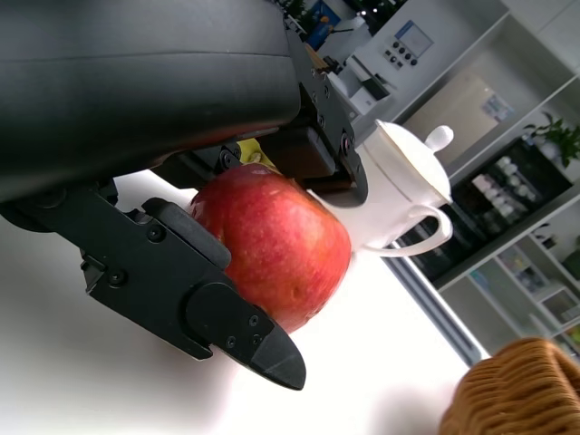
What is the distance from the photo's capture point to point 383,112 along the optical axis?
135.87 inches

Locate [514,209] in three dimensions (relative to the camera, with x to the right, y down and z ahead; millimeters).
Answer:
(1966, -70, 3196)

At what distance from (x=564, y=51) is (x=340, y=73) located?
5.916ft

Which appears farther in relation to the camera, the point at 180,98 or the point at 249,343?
the point at 249,343

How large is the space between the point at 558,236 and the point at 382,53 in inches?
89.60

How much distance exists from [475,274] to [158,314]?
12.013ft

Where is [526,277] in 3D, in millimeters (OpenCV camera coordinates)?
(2068, 539, 3186)

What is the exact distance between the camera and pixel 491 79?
3101mm

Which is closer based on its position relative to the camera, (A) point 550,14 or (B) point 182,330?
(B) point 182,330

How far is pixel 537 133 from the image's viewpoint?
120.31 inches

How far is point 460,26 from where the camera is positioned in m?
3.11

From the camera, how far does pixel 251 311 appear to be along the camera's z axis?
0.359 ft

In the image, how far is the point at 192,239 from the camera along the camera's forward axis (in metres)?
0.10

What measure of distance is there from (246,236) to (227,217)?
10 millimetres

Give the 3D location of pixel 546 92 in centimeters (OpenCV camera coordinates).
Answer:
(211.1, -105.0, 298.9)

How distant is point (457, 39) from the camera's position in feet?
10.28

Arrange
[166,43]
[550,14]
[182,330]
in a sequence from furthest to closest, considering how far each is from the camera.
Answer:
1. [550,14]
2. [182,330]
3. [166,43]

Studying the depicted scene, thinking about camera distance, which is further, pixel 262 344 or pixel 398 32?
pixel 398 32

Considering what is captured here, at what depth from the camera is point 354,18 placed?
3.39 meters

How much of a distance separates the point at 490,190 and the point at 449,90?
0.98 meters

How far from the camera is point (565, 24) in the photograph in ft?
8.85

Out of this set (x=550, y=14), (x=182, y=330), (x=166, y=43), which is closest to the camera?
(x=166, y=43)

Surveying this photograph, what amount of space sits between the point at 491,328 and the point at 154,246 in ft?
12.52
